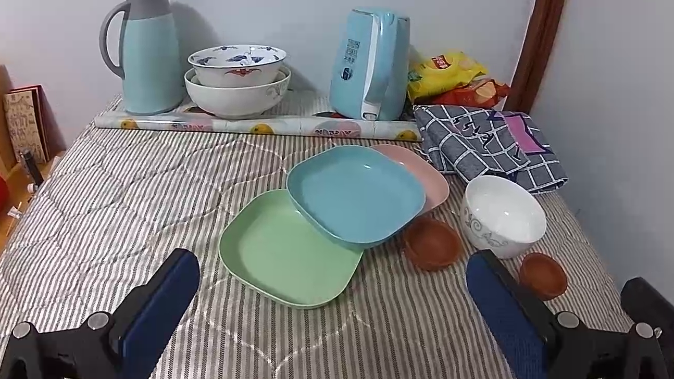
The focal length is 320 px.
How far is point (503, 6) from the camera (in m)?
0.618
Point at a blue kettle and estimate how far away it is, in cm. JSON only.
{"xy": [369, 79], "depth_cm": 51.4}
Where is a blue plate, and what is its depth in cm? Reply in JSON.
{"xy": [360, 197], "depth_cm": 37.5}
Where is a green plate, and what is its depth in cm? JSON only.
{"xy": [274, 250], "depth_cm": 33.9}
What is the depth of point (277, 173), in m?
0.451
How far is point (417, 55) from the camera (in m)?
0.677
